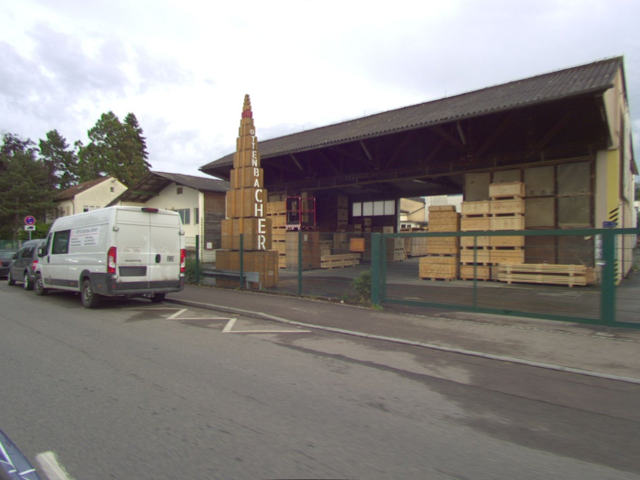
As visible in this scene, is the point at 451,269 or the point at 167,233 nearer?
the point at 167,233

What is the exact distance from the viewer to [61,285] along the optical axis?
11199 millimetres

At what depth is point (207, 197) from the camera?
2671 centimetres

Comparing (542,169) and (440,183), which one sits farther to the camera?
(440,183)

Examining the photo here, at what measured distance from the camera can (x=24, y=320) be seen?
25.9 ft

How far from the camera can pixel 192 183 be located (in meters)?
27.5

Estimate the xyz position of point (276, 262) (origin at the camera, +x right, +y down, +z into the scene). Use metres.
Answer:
(-1.51, 0.76, 13.59)

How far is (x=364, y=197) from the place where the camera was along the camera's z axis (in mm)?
30947

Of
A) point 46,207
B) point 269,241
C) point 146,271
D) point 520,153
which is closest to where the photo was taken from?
point 146,271

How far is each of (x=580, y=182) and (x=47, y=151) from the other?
267 feet

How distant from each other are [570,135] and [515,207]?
307cm

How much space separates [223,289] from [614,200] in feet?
42.4

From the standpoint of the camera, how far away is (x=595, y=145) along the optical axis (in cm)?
1342

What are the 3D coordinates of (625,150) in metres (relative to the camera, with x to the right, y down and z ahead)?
(10.18, -2.91, 13.54)

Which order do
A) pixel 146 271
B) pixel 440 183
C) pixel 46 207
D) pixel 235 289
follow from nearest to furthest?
pixel 146 271 → pixel 235 289 → pixel 440 183 → pixel 46 207

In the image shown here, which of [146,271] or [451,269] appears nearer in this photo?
[146,271]

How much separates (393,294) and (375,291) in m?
0.45

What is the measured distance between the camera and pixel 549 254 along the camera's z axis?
1433 centimetres

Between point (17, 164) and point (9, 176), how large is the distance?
1808 mm

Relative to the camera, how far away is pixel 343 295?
33.5 ft

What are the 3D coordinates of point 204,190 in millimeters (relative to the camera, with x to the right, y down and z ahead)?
(-7751, -3211, 26459)

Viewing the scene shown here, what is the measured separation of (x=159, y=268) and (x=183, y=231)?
1.13m

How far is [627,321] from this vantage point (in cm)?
661
